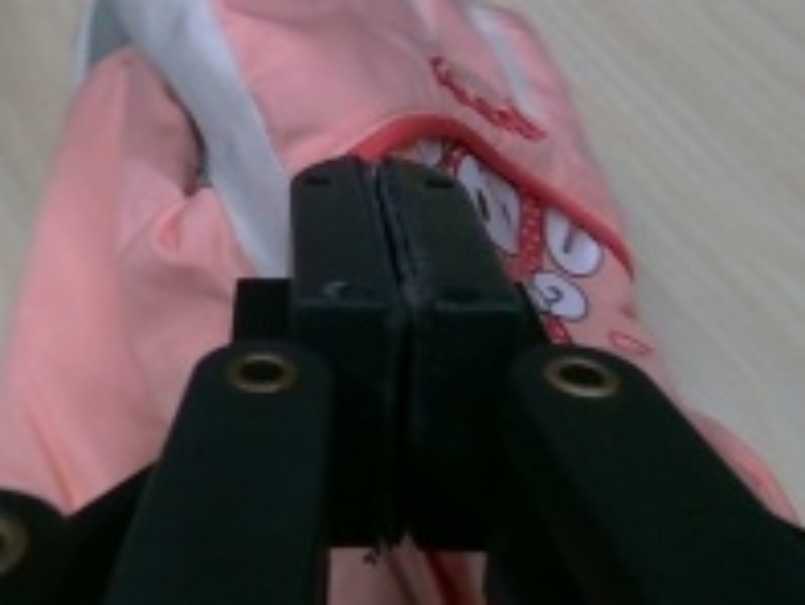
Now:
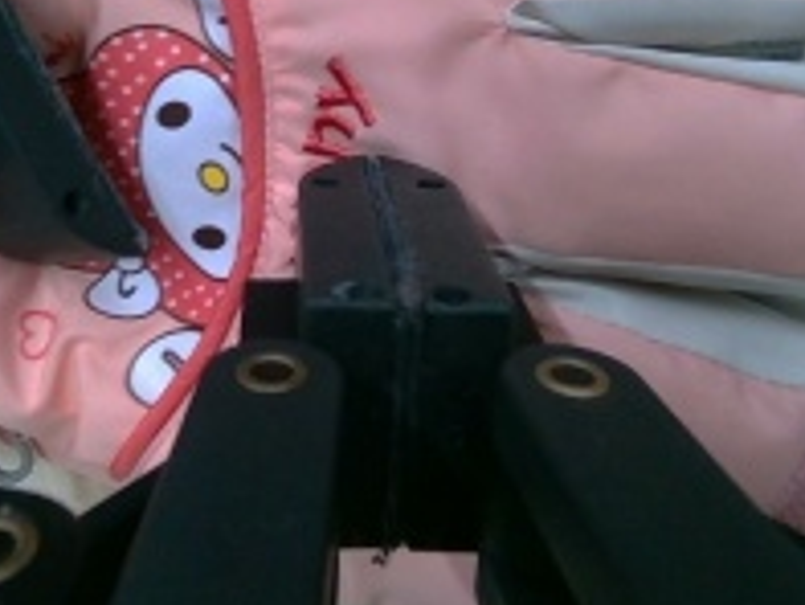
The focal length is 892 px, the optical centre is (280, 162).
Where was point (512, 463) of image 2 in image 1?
on the gripper
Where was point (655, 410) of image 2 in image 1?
on the gripper
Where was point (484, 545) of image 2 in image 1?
on the gripper
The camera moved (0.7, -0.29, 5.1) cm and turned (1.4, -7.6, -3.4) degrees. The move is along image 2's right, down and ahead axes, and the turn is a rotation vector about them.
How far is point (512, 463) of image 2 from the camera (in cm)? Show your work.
Match in image 1: it moves with the camera, so can't triangulate
Depth by eye ≈ 6.8 cm
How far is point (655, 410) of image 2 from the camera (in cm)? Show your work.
Match in image 1: it moves with the camera, so can't triangulate
Depth by eye ≈ 6.6 cm
